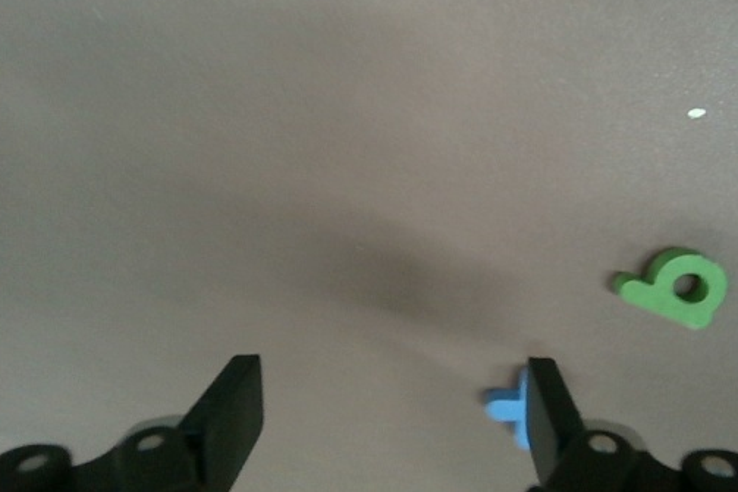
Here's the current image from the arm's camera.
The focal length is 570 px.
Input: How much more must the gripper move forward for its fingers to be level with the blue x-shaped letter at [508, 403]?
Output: 3.3 centimeters
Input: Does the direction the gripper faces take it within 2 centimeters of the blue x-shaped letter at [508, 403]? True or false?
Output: False
